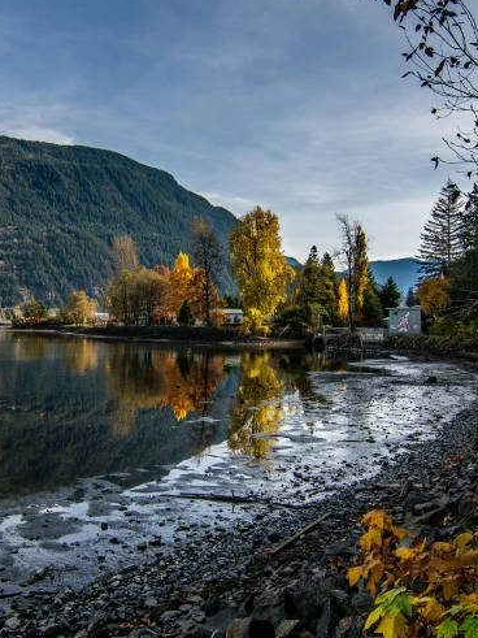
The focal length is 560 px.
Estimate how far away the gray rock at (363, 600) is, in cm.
510.9
